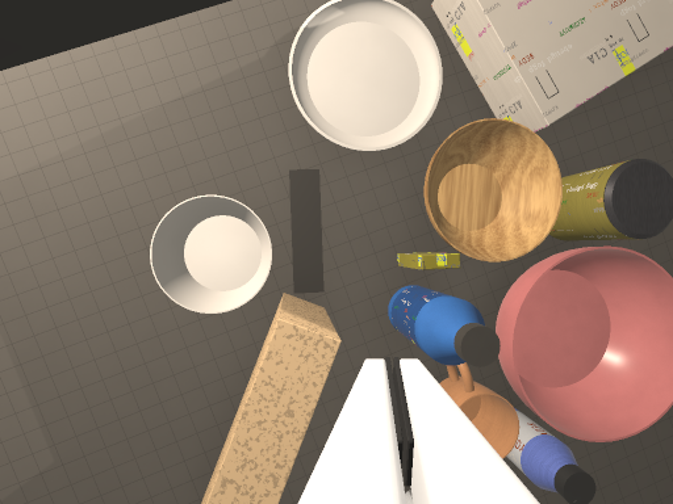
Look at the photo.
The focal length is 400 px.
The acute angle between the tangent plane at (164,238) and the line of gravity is 11°.
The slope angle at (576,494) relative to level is 0°.
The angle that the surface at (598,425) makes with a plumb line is 8°.
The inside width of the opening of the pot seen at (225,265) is 10.7 centimeters.
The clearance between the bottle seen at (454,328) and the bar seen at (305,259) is 7.5 centimeters.
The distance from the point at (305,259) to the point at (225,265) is 8.6 centimeters.
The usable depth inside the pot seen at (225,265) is 6.1 centimeters.
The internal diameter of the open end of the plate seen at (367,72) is 15.8 centimeters.
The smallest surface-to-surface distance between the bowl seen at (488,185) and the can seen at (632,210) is 1.1 centimeters.
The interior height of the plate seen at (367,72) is 1.7 centimeters.
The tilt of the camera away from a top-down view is 6°.
